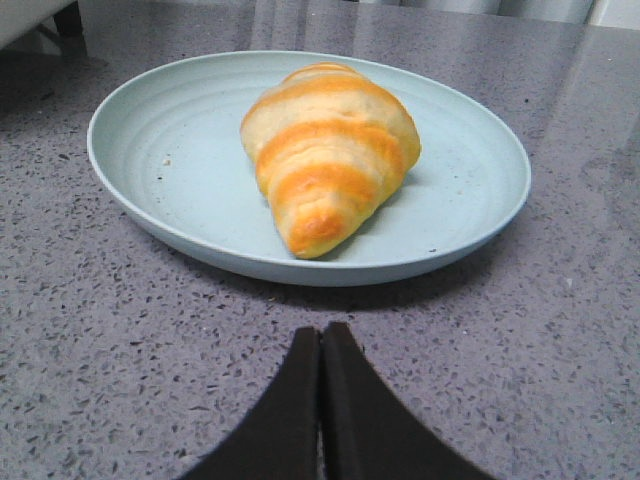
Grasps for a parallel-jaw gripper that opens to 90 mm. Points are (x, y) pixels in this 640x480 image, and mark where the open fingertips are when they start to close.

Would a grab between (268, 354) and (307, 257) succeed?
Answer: Yes

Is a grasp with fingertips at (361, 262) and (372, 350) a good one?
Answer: Yes

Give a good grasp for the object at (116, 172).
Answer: [[319, 98], [324, 78]]

